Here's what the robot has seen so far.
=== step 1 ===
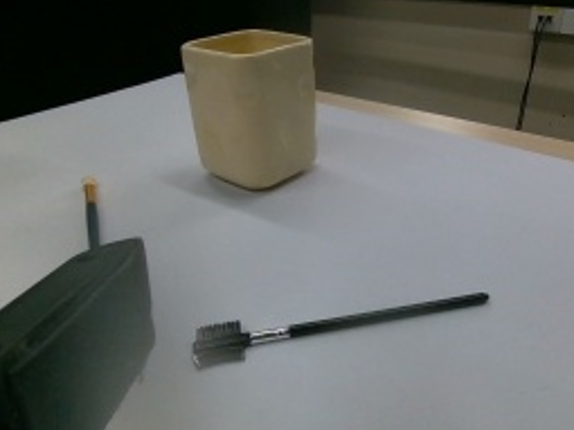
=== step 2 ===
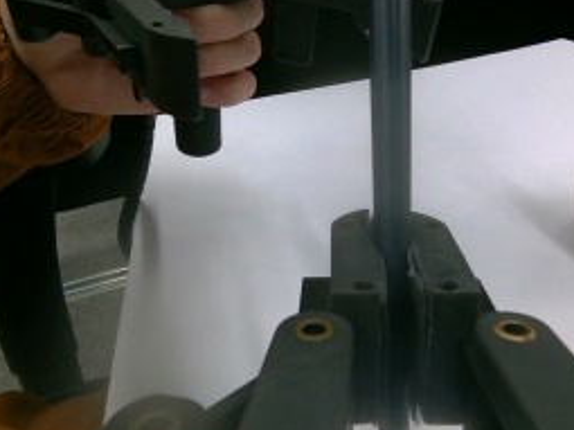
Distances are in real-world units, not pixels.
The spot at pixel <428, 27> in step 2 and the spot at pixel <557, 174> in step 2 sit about 213 millimeters from each other.
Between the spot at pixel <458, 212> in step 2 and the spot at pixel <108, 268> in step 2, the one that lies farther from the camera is the spot at pixel <108, 268> in step 2.
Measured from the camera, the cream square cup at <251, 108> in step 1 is 366 millimeters away.
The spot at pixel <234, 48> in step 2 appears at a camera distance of 213 millimeters.
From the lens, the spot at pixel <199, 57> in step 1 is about 371 millimeters away.
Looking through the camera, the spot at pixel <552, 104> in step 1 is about 1364 millimeters away.
